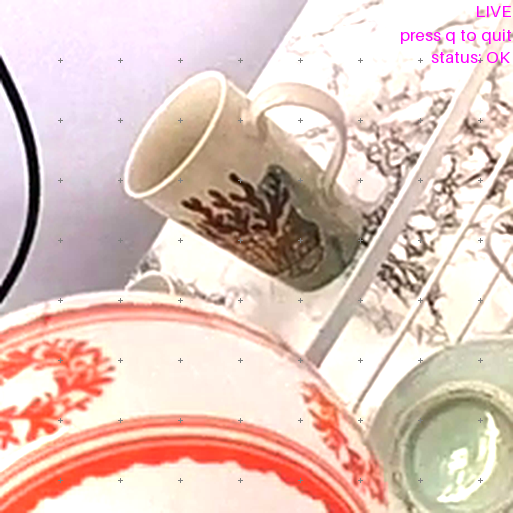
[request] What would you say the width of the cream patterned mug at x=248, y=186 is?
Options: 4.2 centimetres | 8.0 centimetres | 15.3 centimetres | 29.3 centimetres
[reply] 15.3 centimetres
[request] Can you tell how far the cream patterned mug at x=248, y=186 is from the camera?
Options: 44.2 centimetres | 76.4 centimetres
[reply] 44.2 centimetres
